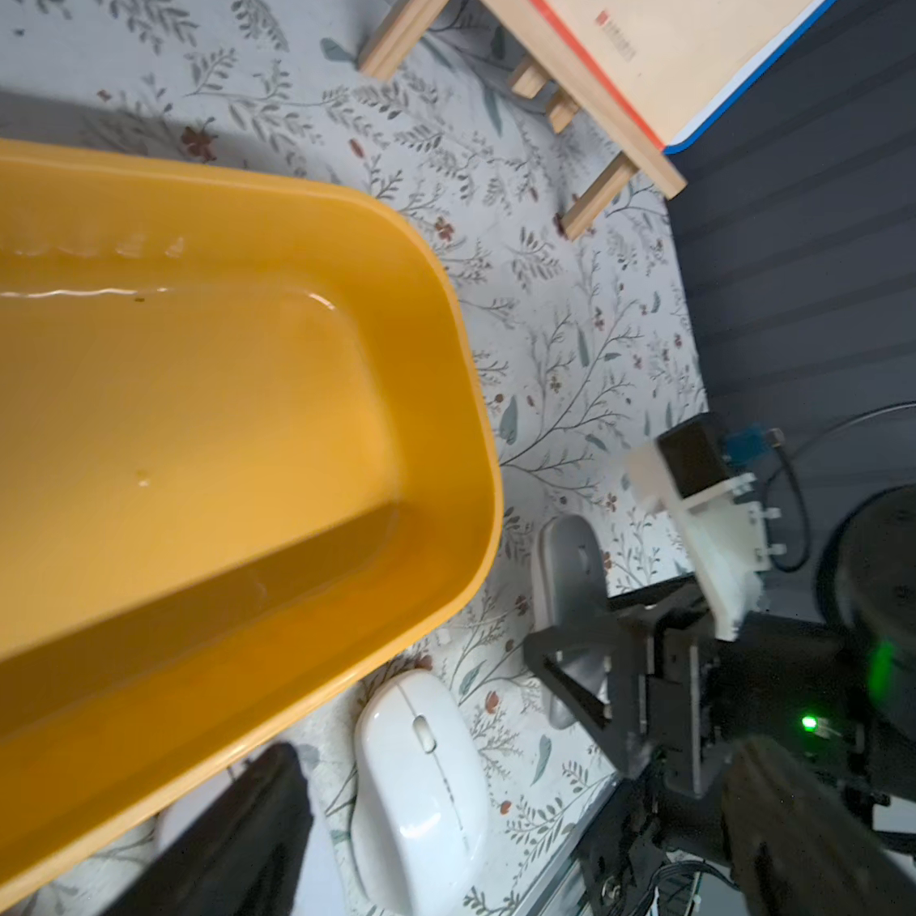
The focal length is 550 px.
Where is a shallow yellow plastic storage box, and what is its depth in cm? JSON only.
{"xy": [117, 465], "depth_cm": 19.3}
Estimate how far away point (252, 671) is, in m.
0.19
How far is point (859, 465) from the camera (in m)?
0.56
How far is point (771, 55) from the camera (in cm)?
32.9
